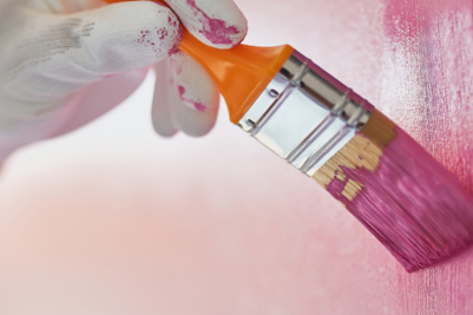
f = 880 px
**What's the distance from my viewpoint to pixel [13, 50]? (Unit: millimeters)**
Roughly 441 mm

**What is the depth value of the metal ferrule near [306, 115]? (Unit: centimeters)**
Roughly 32.2 cm

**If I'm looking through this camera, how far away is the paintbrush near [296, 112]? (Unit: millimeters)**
Roughly 324 mm

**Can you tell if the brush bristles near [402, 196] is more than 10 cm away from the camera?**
Yes

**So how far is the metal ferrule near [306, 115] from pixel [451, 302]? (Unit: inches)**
Roughly 3.6 in

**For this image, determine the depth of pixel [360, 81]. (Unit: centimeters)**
Roughly 38.9 cm

